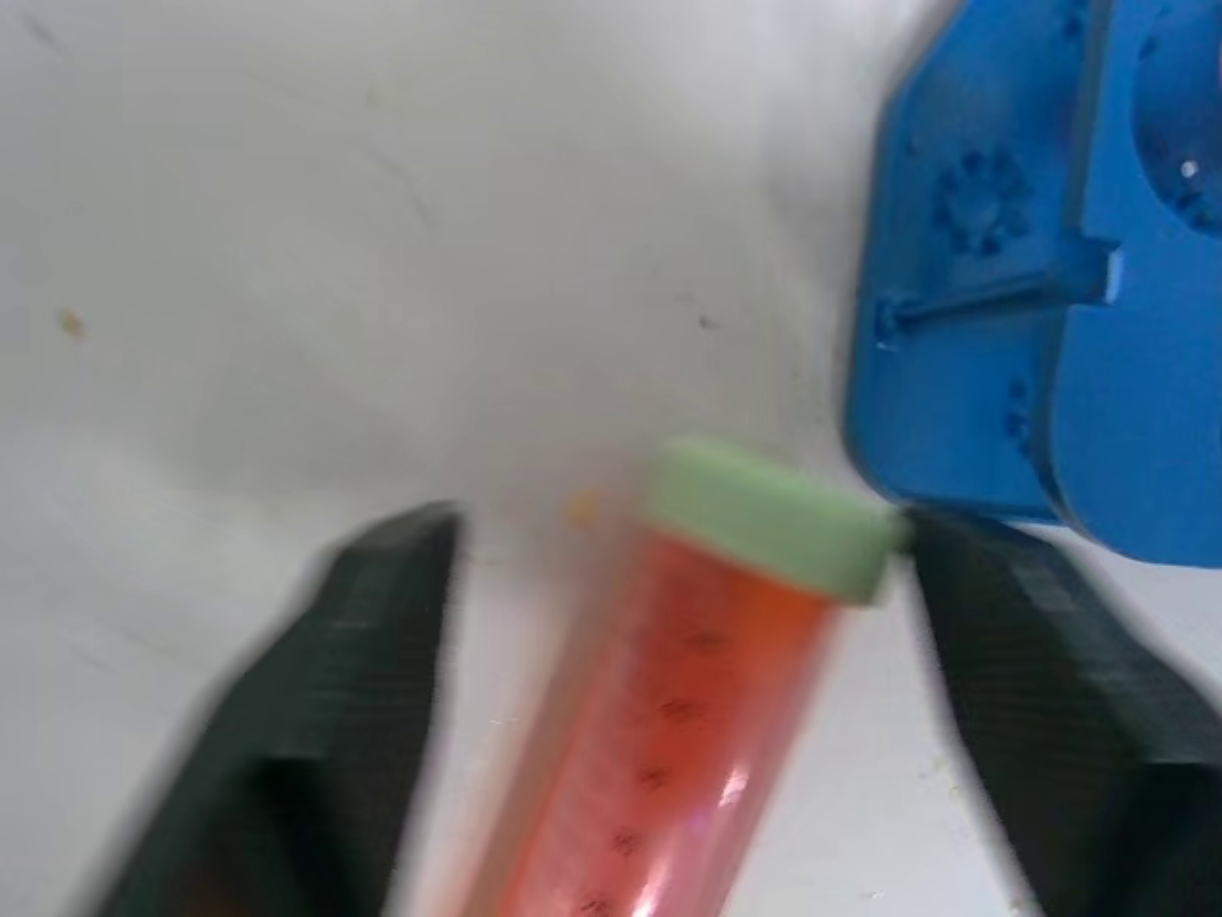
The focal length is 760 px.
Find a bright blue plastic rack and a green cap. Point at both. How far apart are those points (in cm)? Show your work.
Bright blue plastic rack: at (1041, 268), depth ~ 8.9 cm
Green cap: at (768, 518), depth ~ 10.1 cm
Gap across the image ~ 4.3 cm
Depth gap = 10.1 - 8.9 = 1.2 cm
Distance = sqrt(gap across the image**2 + depth gap**2) = sqrt(4.3**2 + 1.2**2) = 4.5 cm
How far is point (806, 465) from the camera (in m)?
0.12
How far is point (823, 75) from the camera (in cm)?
11.9
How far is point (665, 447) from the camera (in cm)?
11.7
